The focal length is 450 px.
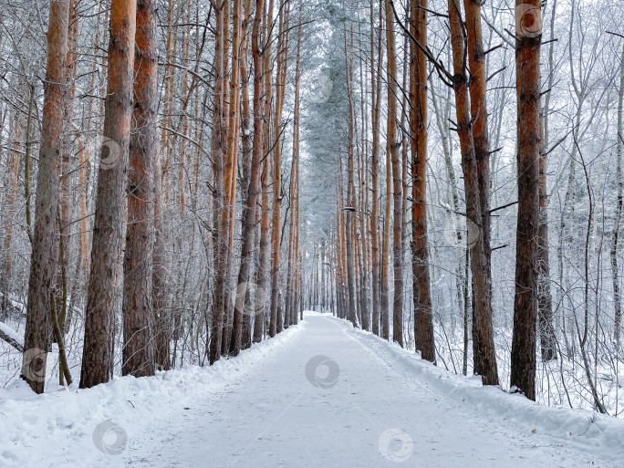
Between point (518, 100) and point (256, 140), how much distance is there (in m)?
7.48

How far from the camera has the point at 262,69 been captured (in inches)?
489

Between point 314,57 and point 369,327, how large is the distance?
13.8m

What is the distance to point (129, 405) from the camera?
176 inches

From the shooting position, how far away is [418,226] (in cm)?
1009

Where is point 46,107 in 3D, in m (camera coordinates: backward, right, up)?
(-5.19, -3.07, 1.47)

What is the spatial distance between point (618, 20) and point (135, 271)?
47.4 feet

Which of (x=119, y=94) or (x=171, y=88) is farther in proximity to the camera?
(x=171, y=88)

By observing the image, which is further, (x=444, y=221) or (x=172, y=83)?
(x=444, y=221)

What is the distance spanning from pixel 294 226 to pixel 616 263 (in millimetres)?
18095

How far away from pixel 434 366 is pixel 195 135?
40.0 ft

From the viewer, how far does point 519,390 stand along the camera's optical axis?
5.41 metres

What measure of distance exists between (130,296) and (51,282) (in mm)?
1154

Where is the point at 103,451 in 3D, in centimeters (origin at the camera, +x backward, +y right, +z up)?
(-345, -162, -169)

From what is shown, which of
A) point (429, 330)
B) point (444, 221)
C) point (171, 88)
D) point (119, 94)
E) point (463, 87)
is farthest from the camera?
point (444, 221)

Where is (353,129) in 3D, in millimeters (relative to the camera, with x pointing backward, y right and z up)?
(-21845, 1978, 5018)

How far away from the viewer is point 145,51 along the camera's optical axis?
6.30m

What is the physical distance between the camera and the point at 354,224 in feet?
83.9

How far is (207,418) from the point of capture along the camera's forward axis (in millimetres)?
4749

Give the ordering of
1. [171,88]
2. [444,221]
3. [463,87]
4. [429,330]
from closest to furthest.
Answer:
[463,87] → [429,330] → [171,88] → [444,221]

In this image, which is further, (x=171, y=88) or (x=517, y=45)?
(x=171, y=88)

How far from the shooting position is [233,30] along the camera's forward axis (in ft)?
33.4

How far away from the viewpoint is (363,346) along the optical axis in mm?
14095
